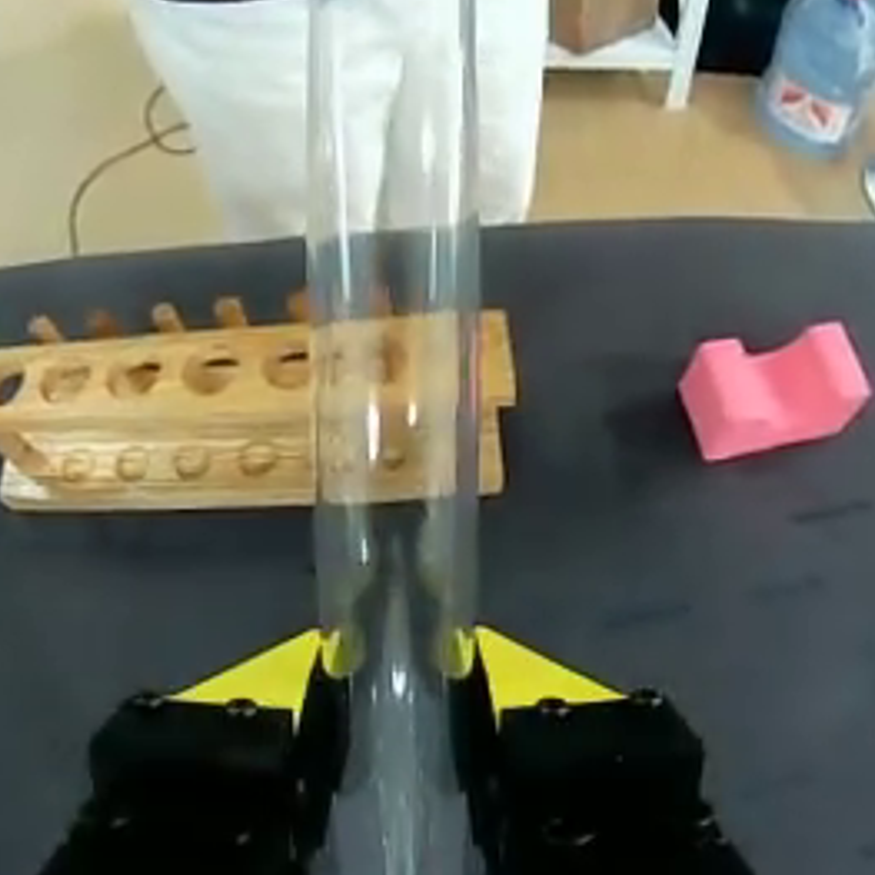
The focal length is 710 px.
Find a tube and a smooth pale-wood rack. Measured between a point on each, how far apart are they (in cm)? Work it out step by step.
Tube: at (390, 41), depth ≈ 9.2 cm
Smooth pale-wood rack: at (171, 420), depth ≈ 23.4 cm
Offset in the image plane ≈ 10.3 cm
Depth offset = 23.4 - 9.2 = 14.2 cm
Distance = √(offset in the image plane² + depth offset²) = √(10.3² + 14.2²) = 17.5 cm
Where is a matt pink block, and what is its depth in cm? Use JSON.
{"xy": [790, 397], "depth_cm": 29.5}
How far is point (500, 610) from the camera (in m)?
0.276
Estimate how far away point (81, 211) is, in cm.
154.0
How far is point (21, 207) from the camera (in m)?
1.568
